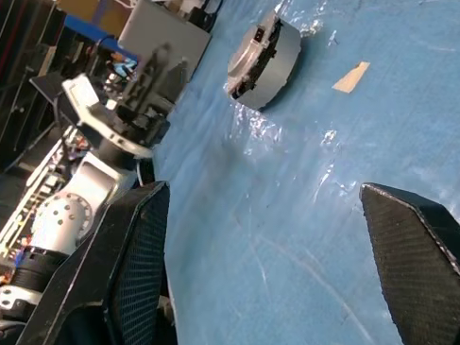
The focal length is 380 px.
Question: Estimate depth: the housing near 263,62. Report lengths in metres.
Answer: 0.340m

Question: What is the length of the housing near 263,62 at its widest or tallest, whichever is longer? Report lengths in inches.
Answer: 3.4in

